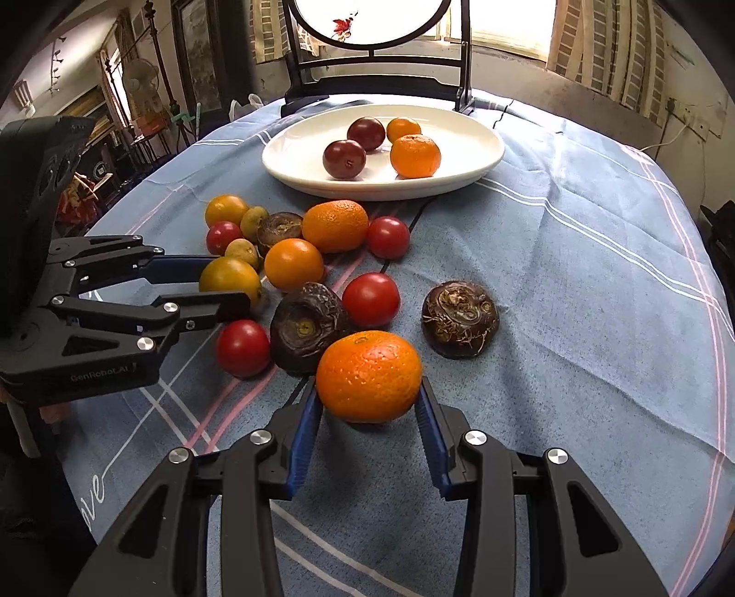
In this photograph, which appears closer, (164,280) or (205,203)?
(164,280)

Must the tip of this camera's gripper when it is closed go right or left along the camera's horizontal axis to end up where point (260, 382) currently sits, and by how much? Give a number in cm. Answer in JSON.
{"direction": "left", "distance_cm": 6.0}

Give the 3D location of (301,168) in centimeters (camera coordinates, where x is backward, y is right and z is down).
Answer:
(-26.8, -7.3, -15.4)

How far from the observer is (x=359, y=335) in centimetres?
11.3

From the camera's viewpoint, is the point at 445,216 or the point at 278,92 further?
the point at 278,92

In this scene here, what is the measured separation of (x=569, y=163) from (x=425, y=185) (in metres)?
0.278

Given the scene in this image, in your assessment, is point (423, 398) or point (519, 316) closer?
point (423, 398)

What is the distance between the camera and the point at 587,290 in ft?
0.524

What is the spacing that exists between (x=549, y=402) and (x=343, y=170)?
23.1cm

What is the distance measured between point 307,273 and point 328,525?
0.135 m

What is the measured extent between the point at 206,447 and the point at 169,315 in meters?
0.072

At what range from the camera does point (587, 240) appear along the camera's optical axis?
18.9 cm

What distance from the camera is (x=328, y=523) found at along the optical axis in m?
0.098

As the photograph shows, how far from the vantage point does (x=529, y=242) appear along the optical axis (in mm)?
187

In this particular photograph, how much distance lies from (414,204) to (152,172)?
332.6cm

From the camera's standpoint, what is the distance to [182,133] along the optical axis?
4.570 feet

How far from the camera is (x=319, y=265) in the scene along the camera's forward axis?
16.9cm

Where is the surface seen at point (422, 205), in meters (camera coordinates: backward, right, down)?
(-0.216, 0.044, -0.088)

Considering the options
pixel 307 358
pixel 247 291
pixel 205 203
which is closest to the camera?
pixel 307 358

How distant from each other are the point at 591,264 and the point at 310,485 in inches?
9.62

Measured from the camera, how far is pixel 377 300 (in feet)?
0.468

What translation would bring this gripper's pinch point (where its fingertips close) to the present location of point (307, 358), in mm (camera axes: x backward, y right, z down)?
(-1, -30, -15)

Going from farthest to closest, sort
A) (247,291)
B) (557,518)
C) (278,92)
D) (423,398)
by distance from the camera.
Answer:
(278,92) > (247,291) > (423,398) > (557,518)

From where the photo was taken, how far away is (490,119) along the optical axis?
0.372 meters

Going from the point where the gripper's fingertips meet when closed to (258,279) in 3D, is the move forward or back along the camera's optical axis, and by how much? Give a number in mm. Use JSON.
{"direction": "forward", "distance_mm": 32}

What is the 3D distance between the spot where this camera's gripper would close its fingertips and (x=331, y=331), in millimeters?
33

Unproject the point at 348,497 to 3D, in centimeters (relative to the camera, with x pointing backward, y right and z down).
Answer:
(-10.6, -0.9, 8.1)
